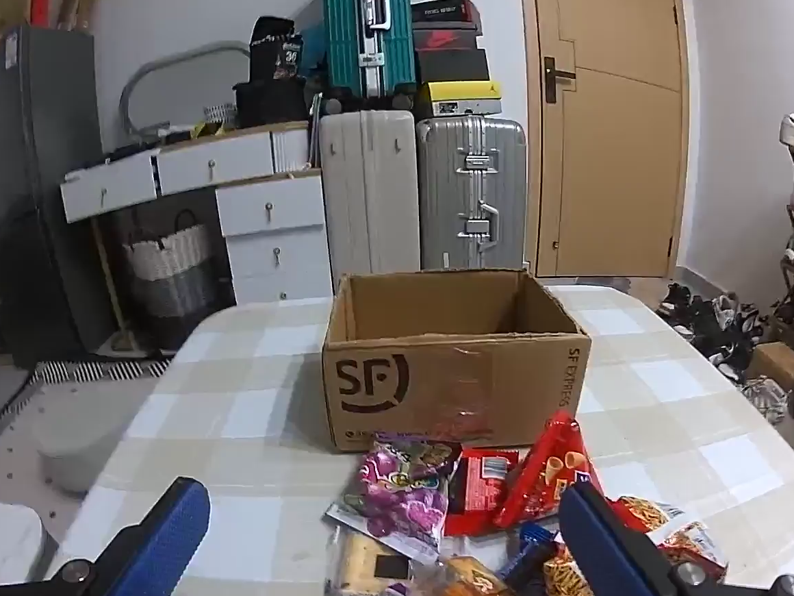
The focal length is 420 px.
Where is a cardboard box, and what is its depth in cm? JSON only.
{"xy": [473, 359], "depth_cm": 30.4}
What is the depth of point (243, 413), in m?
0.423
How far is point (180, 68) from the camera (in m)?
1.377
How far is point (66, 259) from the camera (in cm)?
139.0
